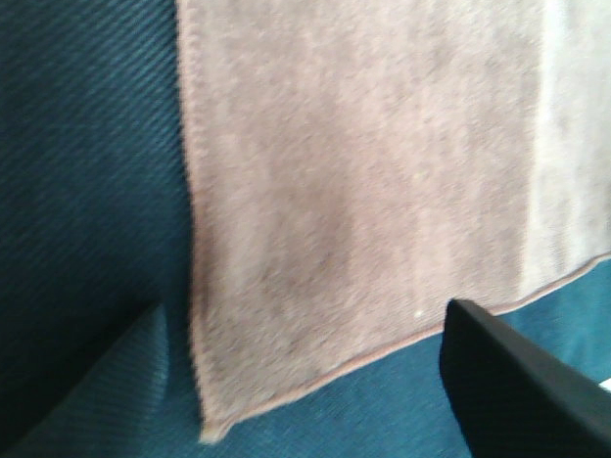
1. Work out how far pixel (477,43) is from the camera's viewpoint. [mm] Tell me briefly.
The range from the camera to pixel (477,43) is 187 mm.
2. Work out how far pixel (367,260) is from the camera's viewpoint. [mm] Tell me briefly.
The range from the camera to pixel (367,260) is 166 mm.
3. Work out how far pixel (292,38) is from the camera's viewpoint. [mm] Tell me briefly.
The range from the camera to pixel (292,38) is 131 mm.
